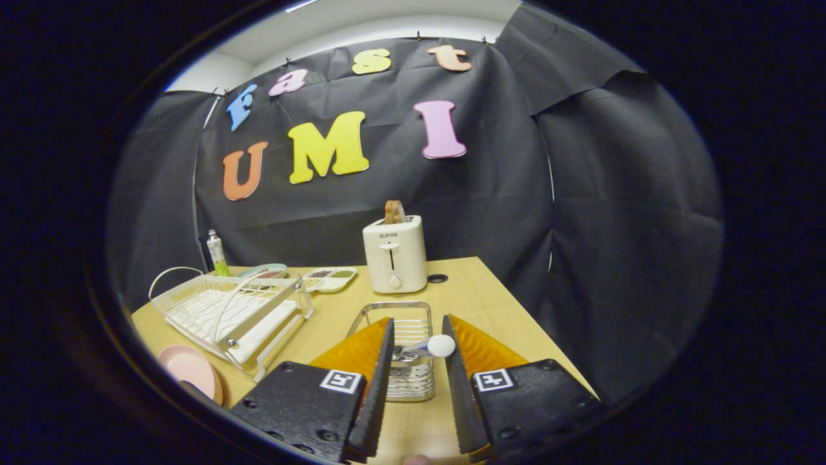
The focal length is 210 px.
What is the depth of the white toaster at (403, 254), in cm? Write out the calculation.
Real size: about 12.3 cm
Edge pixels: (366, 259), (425, 252)
Size in pixels = sqrt((425 - 366)^2 + (259 - 252)^2) = 59 px
Distance from the camera = focal length * real size / size in pixels = 210 * 12.3 / 59 = 43.8 cm
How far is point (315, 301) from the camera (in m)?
0.413
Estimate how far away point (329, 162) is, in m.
0.701
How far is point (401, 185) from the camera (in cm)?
73.1
